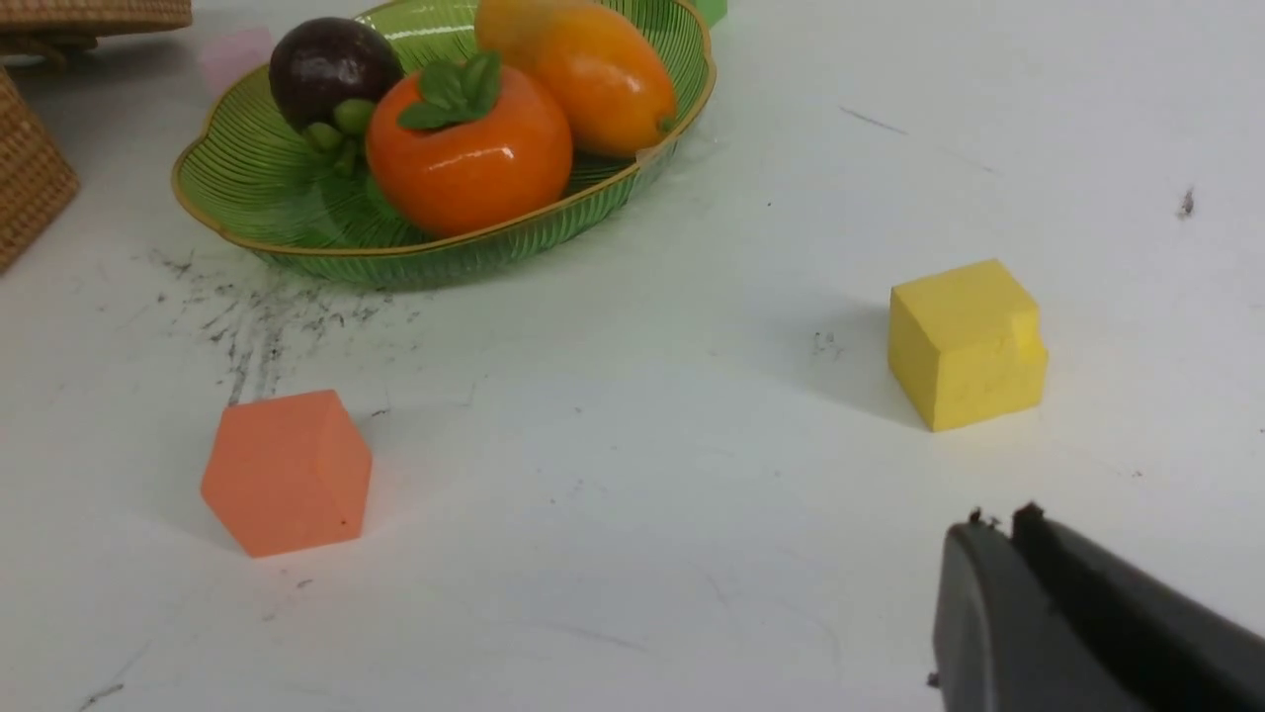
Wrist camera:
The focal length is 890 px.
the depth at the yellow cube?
Roughly 256 millimetres.
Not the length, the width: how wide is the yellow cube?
Roughly 49 millimetres.
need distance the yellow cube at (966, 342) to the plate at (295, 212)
Roughly 305 millimetres.
